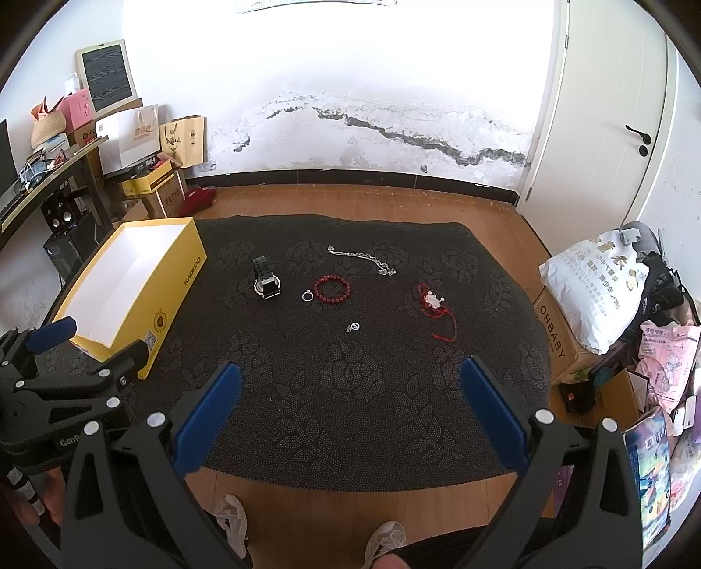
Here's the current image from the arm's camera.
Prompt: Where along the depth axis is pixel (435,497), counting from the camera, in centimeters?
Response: 59.5

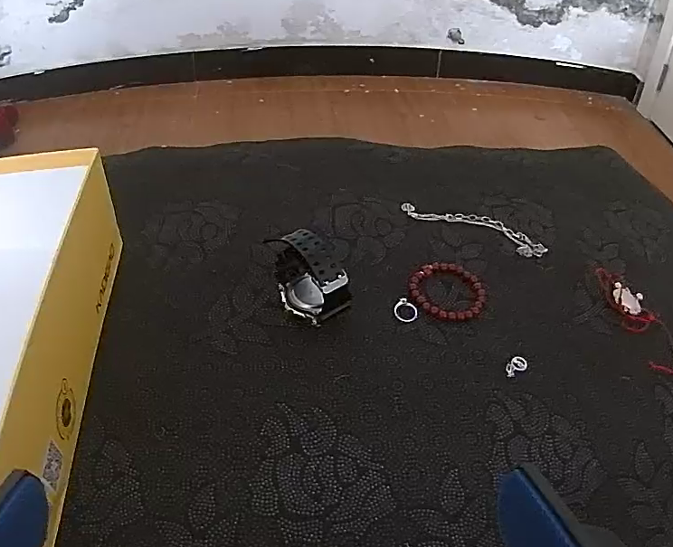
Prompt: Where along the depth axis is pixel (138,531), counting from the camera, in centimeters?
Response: 30.8

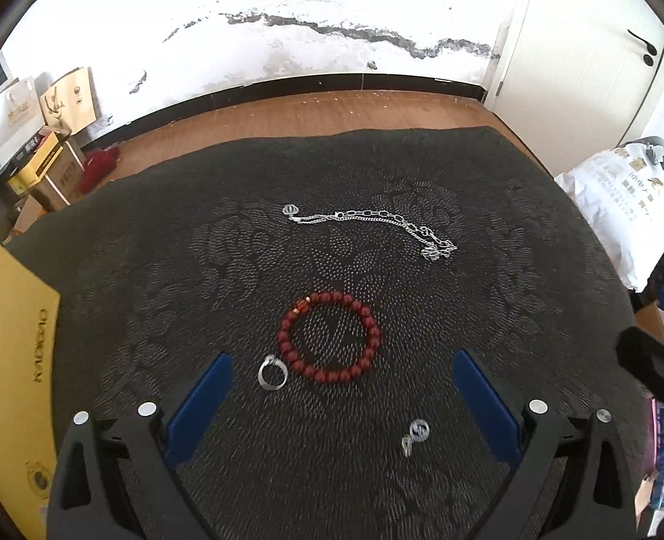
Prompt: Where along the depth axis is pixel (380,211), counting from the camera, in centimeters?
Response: 22.9

